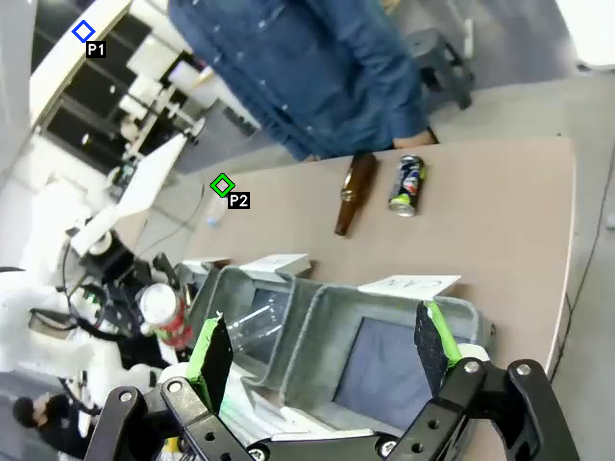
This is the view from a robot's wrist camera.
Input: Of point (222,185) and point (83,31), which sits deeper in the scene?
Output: Point (83,31)
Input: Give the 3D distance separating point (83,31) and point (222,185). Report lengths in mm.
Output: 5266 mm
